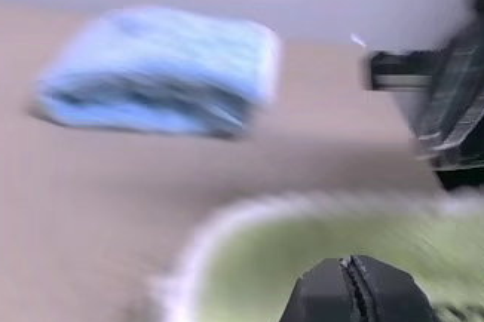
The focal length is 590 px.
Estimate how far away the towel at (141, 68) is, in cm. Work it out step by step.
True size ≈ 14.8 cm
Edges: (56, 62), (275, 79)
Size in the image = √((275 − 56)² + (79 − 62)²) = 220 px
Distance from the camera = focal length × true size / size in the image = 590 × 14.8 / 220 = 39.7 cm
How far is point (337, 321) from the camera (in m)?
0.07
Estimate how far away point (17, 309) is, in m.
0.24
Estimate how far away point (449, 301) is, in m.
0.20
